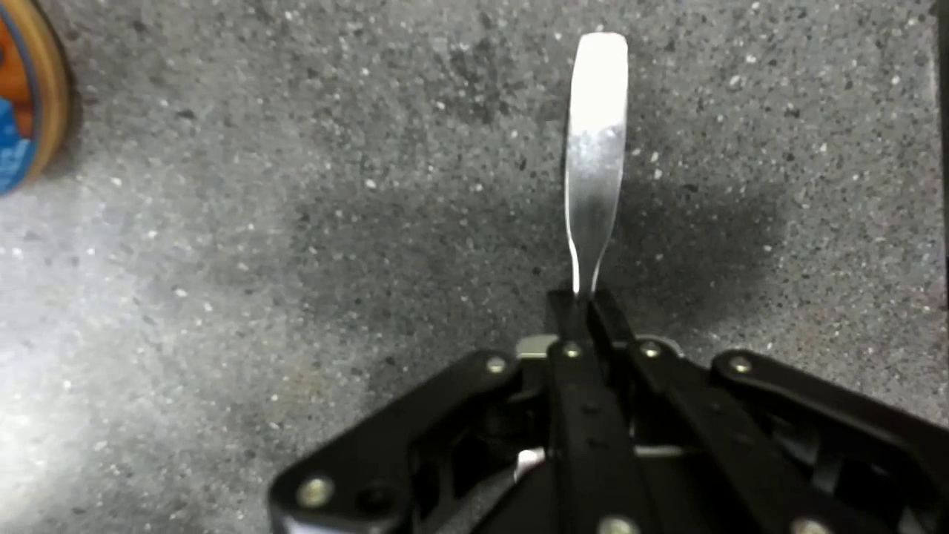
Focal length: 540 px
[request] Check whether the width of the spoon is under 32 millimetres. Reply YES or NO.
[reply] YES
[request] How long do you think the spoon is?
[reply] 75 millimetres
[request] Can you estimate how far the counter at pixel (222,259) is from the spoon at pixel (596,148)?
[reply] 122 millimetres
